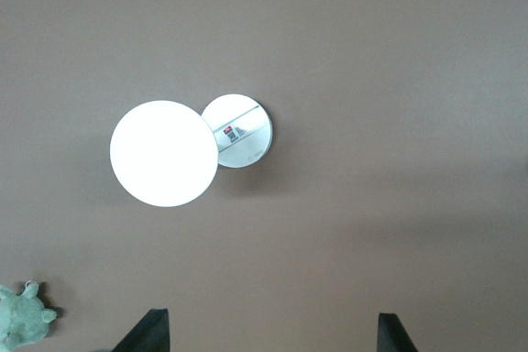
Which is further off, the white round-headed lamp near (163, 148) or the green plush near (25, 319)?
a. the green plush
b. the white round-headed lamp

a

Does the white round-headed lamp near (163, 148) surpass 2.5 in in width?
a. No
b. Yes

b

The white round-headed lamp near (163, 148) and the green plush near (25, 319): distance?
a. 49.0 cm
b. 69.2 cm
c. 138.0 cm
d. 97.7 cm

a

